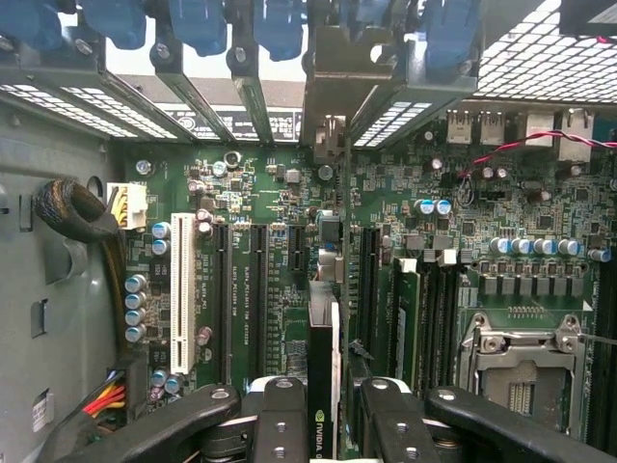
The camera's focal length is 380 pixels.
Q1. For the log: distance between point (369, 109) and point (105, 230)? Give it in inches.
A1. About 4.7 in

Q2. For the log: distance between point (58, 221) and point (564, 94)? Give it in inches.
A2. About 8.6 in

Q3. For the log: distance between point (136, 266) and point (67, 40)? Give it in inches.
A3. About 5.3 in

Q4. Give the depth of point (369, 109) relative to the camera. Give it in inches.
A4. About 5.0 in

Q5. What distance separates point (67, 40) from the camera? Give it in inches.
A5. About 3.8 in

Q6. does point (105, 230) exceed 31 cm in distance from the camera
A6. Nope

